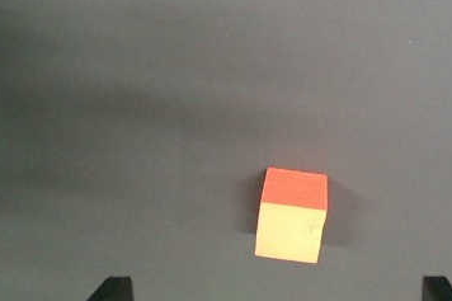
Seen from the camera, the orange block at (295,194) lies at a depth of 45.8 cm.
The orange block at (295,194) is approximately 6.0 cm in width.
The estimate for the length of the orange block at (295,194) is 8.4 cm.
